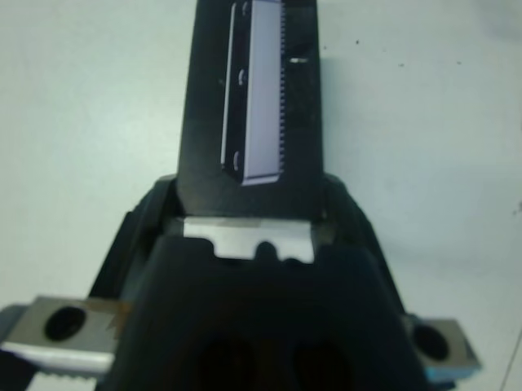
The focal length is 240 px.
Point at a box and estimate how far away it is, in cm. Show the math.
Position in the image: (250, 155)
Edge pixels: (185, 107), (320, 110)
Apparent span = √((320 - 185)² + (110 - 107)²) = 135 px
True span ≈ 5.4 cm
Distance from the camera = focal length · true span / apparent span = 240 · 5.4 / 135 = 9.6 cm
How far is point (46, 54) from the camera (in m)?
0.17
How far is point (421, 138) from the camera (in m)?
0.15
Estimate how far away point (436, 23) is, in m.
0.15
